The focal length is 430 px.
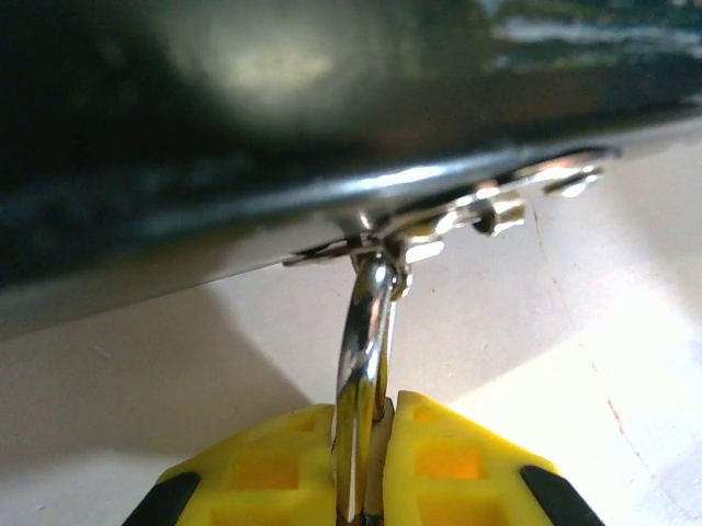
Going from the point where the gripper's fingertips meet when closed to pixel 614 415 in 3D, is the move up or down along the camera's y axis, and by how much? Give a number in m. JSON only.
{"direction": "down", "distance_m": 0.021}

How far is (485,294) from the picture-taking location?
0.437 feet

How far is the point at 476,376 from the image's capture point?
12.8cm

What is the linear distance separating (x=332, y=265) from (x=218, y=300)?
0.030m

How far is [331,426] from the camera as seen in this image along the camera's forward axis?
0.259 feet

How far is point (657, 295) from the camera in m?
0.173

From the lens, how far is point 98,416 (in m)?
0.085

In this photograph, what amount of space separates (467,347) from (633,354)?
0.265 feet

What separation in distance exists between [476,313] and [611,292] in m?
0.067

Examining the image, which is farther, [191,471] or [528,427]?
[528,427]

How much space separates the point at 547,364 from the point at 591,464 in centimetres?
3.9

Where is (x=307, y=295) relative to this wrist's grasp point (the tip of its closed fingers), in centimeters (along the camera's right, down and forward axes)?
(-1.3, -2.6, 1.4)

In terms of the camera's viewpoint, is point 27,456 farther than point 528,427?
No

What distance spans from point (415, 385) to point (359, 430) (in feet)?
0.168

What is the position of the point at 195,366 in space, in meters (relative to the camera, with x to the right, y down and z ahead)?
(-0.034, 0.023, 0.094)

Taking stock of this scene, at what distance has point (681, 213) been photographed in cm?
18.9

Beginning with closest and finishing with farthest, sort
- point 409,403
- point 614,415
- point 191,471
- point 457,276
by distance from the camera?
point 191,471, point 409,403, point 457,276, point 614,415

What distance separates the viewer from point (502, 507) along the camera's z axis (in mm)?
56

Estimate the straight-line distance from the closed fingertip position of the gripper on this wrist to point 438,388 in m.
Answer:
0.036

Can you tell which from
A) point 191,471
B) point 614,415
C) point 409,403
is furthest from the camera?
point 614,415

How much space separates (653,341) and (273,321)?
0.502ft

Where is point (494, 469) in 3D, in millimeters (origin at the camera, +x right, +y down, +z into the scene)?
(21, 31, 63)

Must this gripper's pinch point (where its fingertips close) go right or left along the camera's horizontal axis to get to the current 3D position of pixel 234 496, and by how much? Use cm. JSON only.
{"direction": "left", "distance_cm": 1.8}

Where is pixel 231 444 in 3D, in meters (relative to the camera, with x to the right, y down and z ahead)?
(-0.020, 0.031, 0.072)

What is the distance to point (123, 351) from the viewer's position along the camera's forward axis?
3.47 inches

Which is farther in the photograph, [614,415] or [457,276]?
[614,415]

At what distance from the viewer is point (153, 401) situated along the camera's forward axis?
89 mm
